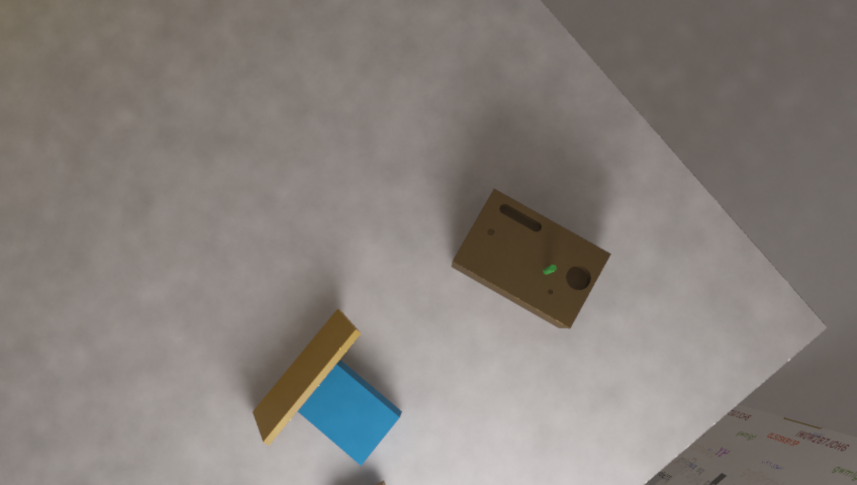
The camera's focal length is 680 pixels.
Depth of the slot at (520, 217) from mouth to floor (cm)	1.7
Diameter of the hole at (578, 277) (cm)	2.8
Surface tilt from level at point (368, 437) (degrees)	0
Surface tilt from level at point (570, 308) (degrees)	0
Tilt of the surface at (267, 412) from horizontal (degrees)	58
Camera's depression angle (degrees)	83
